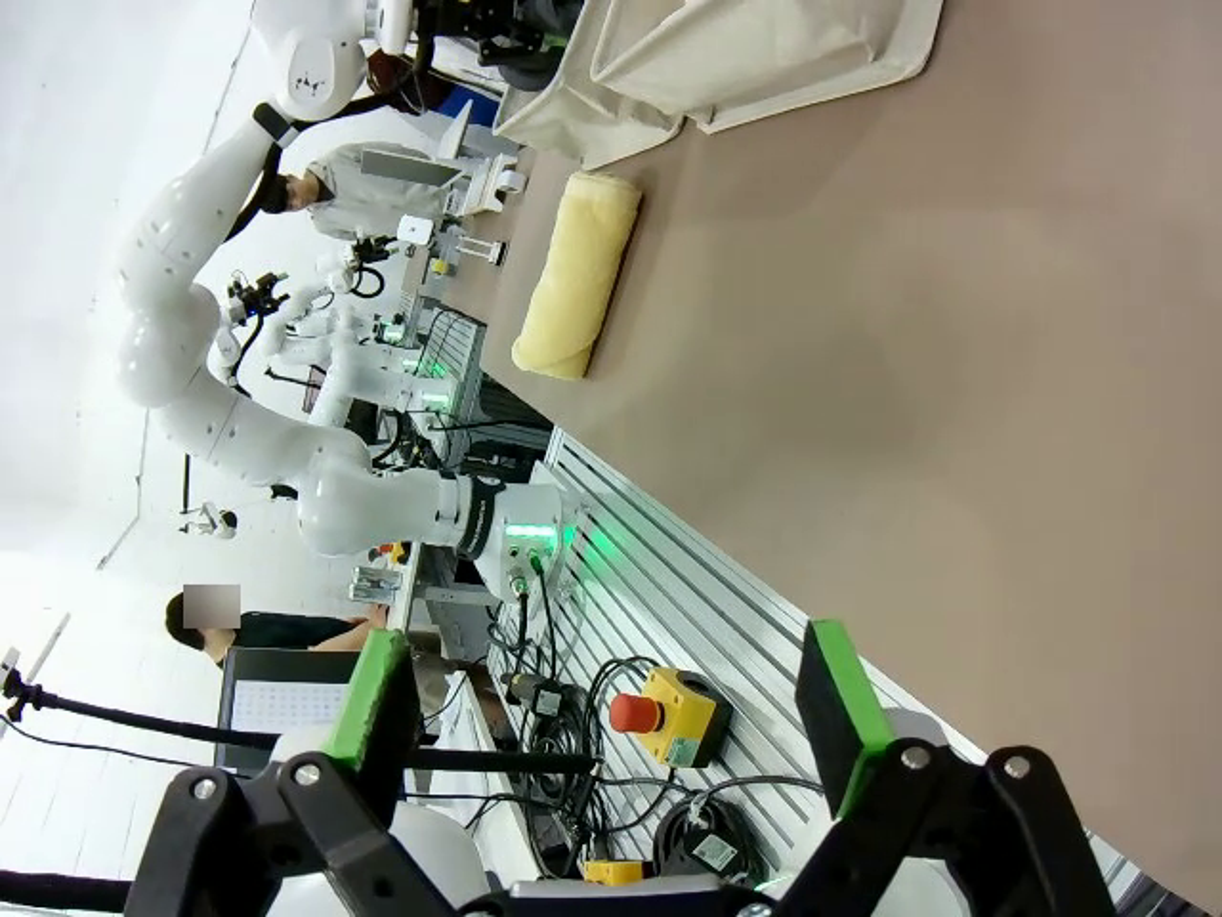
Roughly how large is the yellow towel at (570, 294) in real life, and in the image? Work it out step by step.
True size ~ 20.6 cm
Edges: (545, 372), (609, 176)
Apparent size = sqrt((609 - 545)**2 + (372 - 176)**2) = 206 px
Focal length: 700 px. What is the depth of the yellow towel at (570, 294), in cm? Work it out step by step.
Distance = focal length * true size / apparent size = 700 * 20.6 / 206 = 70.0 cm
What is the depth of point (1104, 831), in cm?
19.1
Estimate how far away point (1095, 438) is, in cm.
23.5
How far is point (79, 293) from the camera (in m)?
3.928
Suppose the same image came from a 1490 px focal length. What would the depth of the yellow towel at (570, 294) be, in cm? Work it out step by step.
Distance = focal length * true size / apparent size = 1490 * 20.6 / 206 = 149.0 cm
